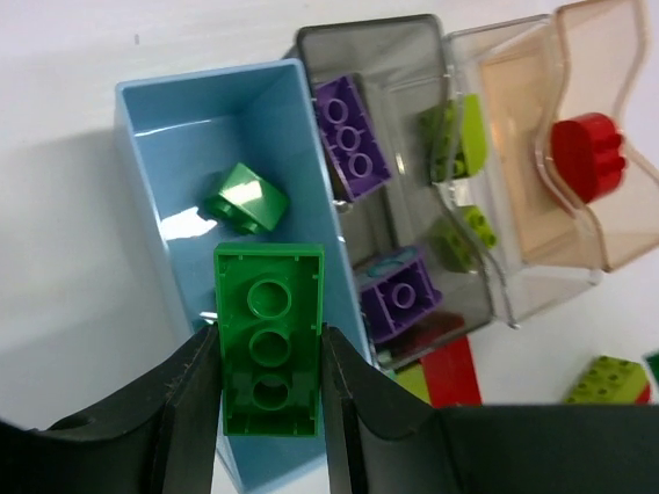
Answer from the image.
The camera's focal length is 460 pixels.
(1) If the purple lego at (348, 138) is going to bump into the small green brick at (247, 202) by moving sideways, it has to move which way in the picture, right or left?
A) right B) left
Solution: B
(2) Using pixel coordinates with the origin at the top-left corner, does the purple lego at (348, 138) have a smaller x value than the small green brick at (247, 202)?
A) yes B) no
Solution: B
